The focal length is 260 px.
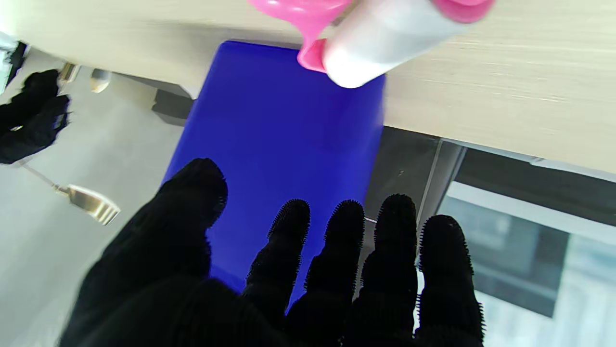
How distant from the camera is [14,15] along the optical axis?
1.463 feet

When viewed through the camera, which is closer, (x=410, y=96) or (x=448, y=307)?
(x=448, y=307)

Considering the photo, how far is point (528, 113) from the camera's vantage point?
234 mm

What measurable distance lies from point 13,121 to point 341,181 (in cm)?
30.5

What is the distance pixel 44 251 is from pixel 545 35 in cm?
109.9

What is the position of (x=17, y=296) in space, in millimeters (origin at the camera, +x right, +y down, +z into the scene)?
(-816, 333, 738)

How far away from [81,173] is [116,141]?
5.48 inches

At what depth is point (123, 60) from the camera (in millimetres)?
514

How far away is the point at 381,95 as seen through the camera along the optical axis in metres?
0.247

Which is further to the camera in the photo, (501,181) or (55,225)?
(55,225)

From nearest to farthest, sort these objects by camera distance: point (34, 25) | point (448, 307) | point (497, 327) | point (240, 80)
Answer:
1. point (448, 307)
2. point (240, 80)
3. point (497, 327)
4. point (34, 25)

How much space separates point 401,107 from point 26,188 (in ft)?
3.331

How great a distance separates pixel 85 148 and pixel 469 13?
935mm

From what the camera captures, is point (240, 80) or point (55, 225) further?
point (55, 225)

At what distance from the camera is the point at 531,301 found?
1.203ft

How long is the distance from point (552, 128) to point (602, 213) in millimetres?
247

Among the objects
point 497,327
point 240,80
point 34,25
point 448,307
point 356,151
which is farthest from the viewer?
point 34,25

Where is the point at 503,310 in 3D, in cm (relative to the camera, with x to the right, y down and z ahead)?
(28.8, 18.4, 36.9)

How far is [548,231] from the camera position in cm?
37.5

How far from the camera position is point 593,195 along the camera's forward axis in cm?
36.8

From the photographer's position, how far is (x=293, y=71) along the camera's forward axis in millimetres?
256

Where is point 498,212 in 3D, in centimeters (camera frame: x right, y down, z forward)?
(29.8, 4.8, 39.3)

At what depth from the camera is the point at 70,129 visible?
743 millimetres
